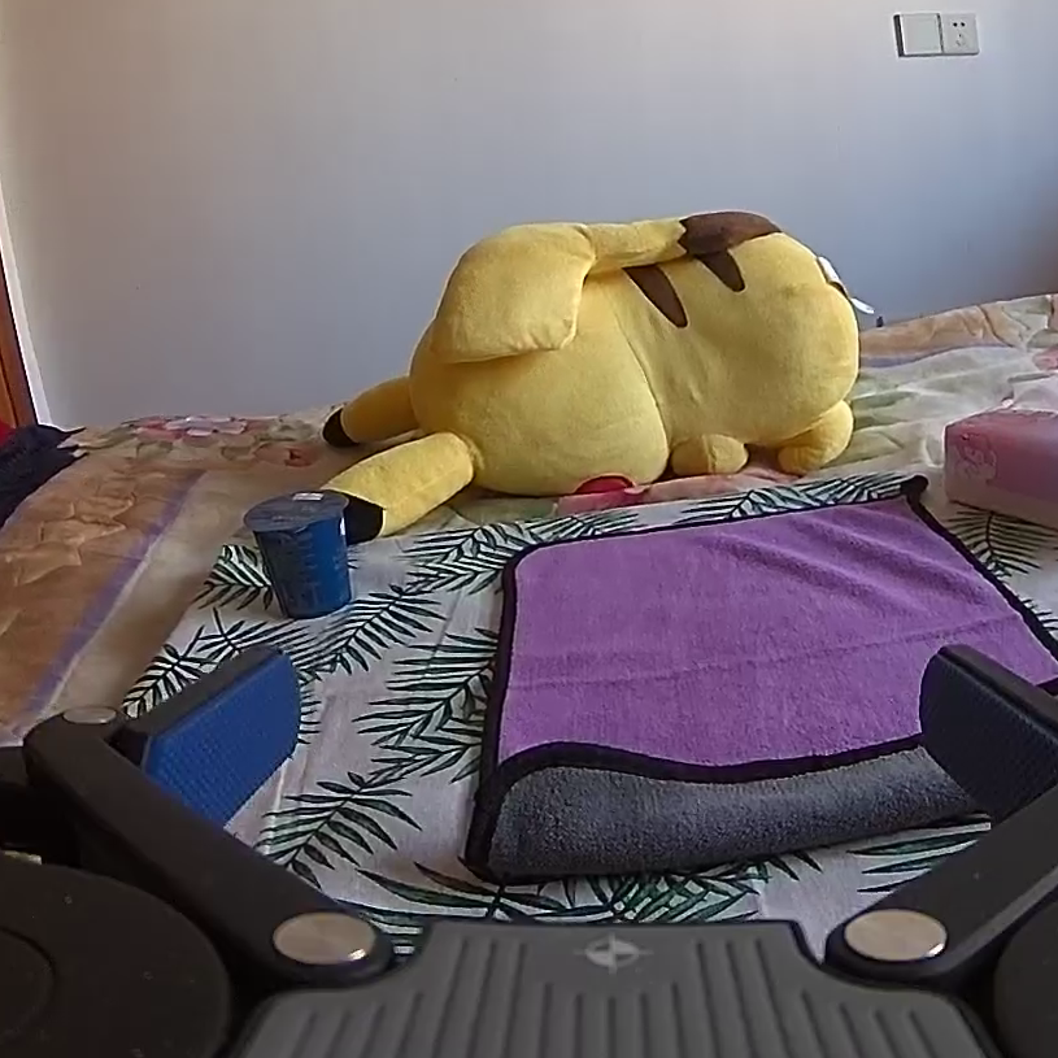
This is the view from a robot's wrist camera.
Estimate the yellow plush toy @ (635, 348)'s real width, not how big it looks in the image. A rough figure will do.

~22cm

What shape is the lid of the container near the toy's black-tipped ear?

Round and flat

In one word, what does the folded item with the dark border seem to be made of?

Fabric

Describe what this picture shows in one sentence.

A gripper faces a bed where a big yellow plush toy lies behind a blue cup and a partly folded purple and grey towel on a leaf-print cloth, with a pink package off to the right.

